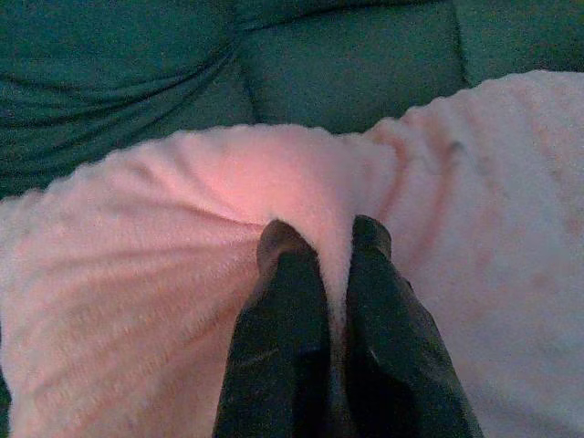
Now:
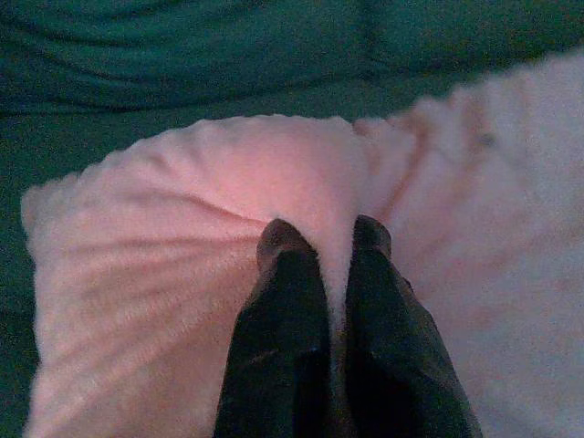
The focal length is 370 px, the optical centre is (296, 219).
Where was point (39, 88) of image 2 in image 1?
out of view
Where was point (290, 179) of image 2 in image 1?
moved
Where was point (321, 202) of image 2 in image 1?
moved
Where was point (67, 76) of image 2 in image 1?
out of view
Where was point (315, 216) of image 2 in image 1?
moved
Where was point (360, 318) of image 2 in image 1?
on the gripper
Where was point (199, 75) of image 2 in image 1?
hidden
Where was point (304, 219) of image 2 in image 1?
moved
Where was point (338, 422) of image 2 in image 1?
on the gripper
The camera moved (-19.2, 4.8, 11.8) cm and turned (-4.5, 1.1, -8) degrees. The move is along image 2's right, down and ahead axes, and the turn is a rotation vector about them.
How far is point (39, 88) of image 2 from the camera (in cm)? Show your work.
Same point in image 1: out of view, so can't triangulate
Estimated depth ~ 39.0 cm
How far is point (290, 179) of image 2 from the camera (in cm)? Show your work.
Same point in image 1: it moved, so can't triangulate
Estimated depth ~ 9.2 cm
